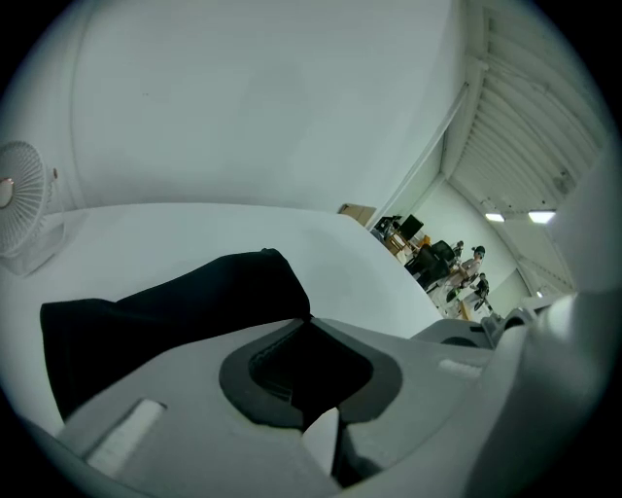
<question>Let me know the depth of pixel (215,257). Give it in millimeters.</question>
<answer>Estimated at 215 mm.</answer>
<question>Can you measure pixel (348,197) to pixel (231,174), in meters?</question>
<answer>Roughly 0.687 m in a straight line.</answer>
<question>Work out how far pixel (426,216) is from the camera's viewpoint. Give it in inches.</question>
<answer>I'd estimate 135.3 in.</answer>
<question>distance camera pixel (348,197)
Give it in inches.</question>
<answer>About 33.9 in from the camera.</answer>
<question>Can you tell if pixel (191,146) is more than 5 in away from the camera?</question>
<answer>Yes.</answer>
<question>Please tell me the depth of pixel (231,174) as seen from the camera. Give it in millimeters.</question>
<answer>Close to 364 mm.</answer>
